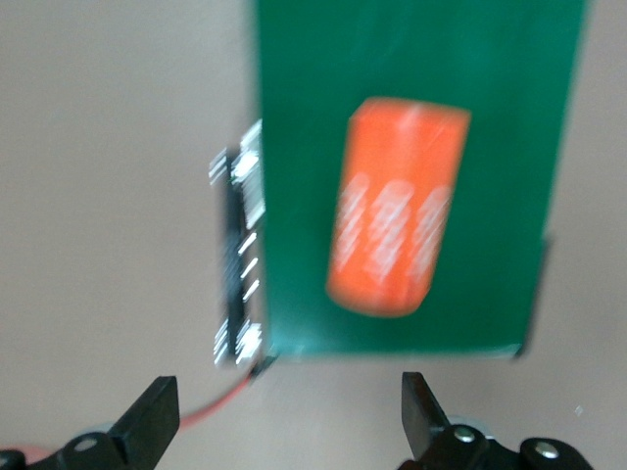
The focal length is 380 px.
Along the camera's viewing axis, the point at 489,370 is 30.6 centimetres out.
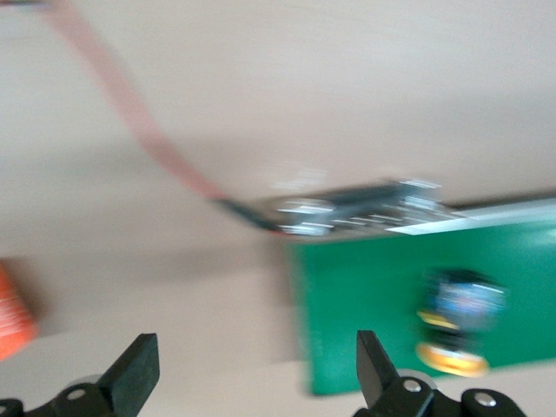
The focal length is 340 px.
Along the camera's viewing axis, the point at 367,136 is 29.6 centimetres out.
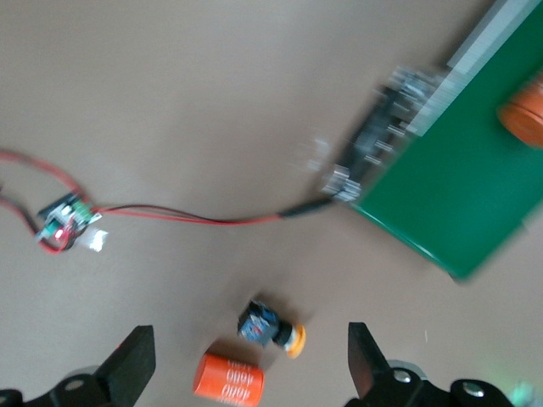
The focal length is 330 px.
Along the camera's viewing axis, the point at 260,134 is 31.9 centimetres out.
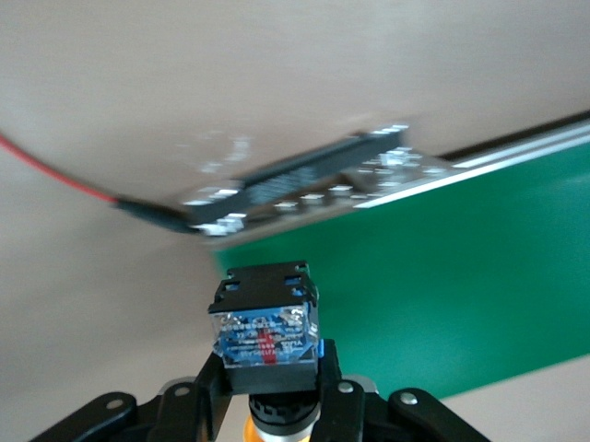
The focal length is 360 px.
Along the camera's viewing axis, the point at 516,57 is 22.7 centimetres out.
